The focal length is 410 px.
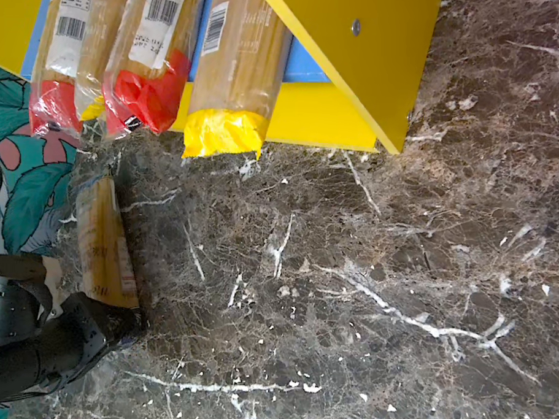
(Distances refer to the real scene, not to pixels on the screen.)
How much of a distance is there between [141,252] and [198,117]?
325mm

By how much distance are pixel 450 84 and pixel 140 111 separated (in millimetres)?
293

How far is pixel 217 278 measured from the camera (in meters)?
0.51

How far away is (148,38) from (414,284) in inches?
12.31

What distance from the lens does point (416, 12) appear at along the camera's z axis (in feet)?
1.28

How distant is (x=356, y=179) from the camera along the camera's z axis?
44.2cm

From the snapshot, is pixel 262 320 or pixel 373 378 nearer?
pixel 373 378

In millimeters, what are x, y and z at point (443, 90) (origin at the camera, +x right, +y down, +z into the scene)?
(164, -108, 411)

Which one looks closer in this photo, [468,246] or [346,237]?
[468,246]

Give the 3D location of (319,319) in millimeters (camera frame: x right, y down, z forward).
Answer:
(43, 108, 421)

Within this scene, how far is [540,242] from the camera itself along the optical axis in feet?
1.07

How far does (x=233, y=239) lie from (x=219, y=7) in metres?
0.24

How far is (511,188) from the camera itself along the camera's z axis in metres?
0.35

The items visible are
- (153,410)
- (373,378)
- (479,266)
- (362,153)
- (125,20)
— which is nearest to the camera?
(479,266)

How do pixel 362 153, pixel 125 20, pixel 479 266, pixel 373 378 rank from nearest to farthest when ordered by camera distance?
pixel 479 266 → pixel 373 378 → pixel 125 20 → pixel 362 153

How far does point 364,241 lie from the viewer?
41.7cm

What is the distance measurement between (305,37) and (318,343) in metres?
0.27

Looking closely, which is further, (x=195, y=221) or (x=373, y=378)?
(x=195, y=221)

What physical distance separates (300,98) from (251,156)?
0.09m

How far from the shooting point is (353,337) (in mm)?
394

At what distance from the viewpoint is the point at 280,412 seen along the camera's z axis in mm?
417

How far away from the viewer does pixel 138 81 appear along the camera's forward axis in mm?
382

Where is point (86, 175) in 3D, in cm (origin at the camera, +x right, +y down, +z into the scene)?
(-32.2, -4.9, 73.7)
